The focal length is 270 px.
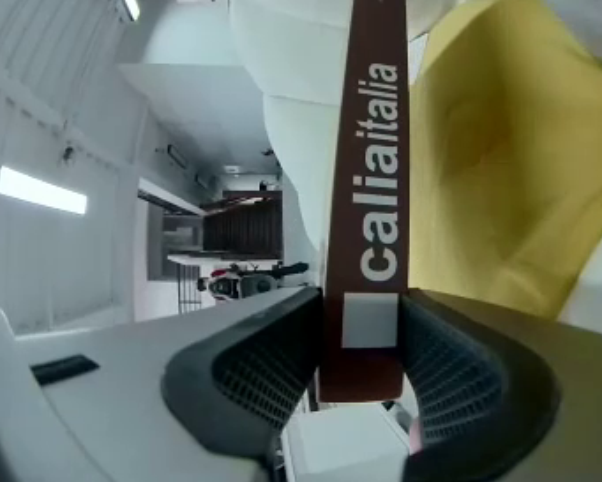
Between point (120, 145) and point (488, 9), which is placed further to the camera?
point (120, 145)

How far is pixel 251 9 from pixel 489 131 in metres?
0.386

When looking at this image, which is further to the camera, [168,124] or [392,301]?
[168,124]

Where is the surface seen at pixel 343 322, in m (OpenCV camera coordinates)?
(0.015, 0.031, 0.105)

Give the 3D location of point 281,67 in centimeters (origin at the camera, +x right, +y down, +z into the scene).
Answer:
(-4.4, -28.4, 39.5)

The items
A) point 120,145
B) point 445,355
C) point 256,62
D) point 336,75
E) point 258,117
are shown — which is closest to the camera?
point 445,355

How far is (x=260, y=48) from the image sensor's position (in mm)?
381

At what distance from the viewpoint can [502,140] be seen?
130mm

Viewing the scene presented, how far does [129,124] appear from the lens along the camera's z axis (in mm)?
3758

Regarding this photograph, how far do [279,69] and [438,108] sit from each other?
338 millimetres

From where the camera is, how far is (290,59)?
0.367 metres

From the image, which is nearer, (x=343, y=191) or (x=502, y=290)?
(x=343, y=191)

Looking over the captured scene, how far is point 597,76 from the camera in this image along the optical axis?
70mm

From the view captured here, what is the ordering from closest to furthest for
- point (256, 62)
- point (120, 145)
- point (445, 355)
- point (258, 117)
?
point (445, 355) < point (256, 62) < point (120, 145) < point (258, 117)

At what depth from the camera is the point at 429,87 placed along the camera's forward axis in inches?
6.78

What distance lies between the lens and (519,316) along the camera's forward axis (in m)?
0.067

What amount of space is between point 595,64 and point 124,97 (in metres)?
4.866

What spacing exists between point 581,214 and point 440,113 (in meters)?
0.120

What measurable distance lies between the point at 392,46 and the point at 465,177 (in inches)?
4.14

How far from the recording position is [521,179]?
12.3 centimetres

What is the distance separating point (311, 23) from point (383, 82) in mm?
295

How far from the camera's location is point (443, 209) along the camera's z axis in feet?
0.573

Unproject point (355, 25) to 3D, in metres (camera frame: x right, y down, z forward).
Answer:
(0.022, -0.101, 0.099)
